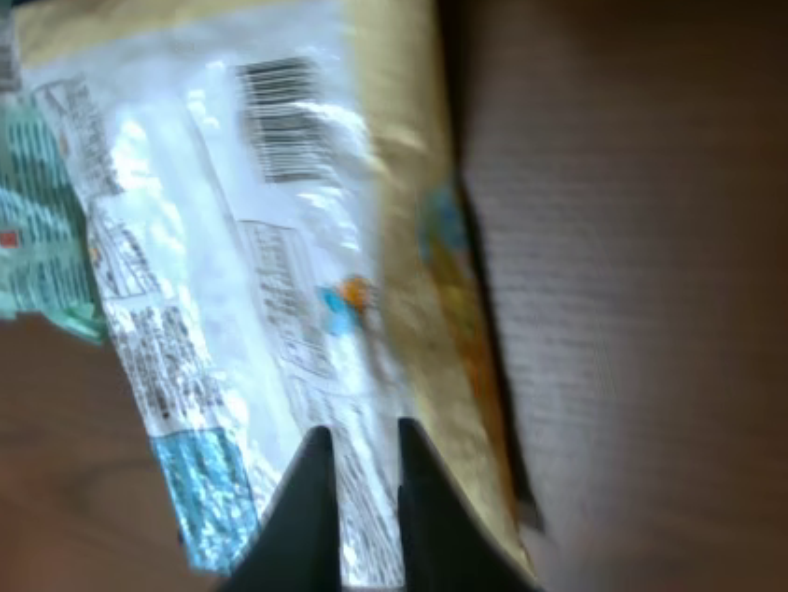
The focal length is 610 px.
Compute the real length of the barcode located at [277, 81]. 2.6 cm
